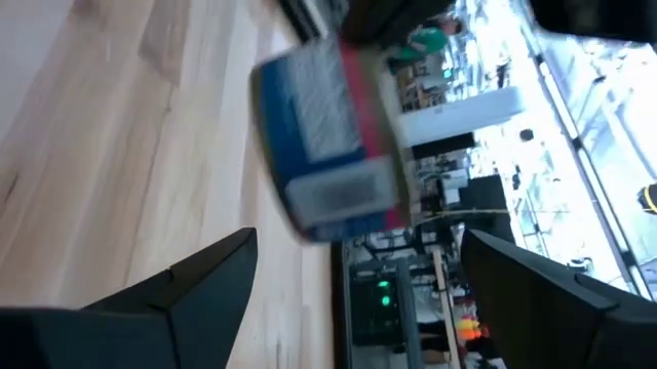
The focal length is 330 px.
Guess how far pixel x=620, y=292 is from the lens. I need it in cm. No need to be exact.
7 cm
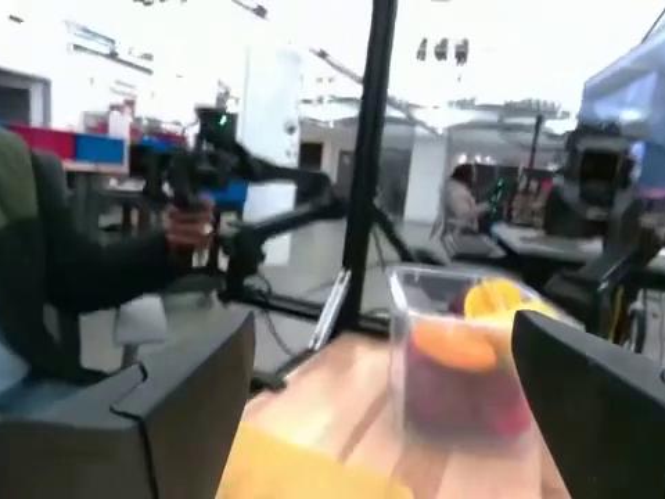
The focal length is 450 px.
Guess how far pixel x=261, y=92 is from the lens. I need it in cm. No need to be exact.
388 cm
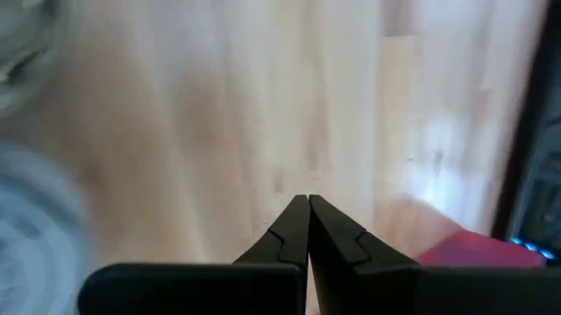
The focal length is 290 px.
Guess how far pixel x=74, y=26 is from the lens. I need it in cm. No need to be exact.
10 cm
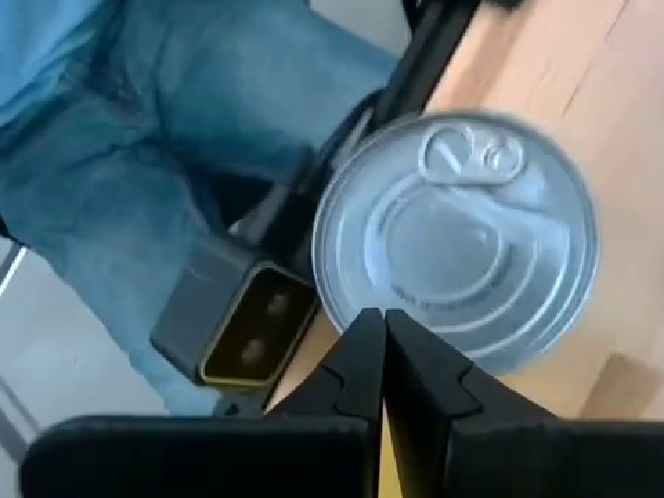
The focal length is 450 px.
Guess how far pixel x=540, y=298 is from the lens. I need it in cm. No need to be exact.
12 cm
